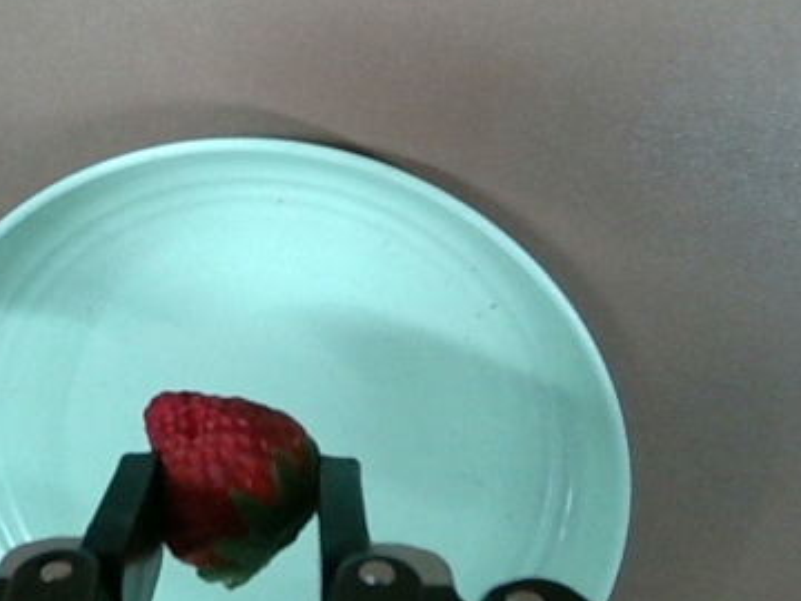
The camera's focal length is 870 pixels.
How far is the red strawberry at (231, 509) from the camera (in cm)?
14.9
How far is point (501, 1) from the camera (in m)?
0.221
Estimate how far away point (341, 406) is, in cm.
24.7
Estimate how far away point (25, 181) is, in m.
0.242
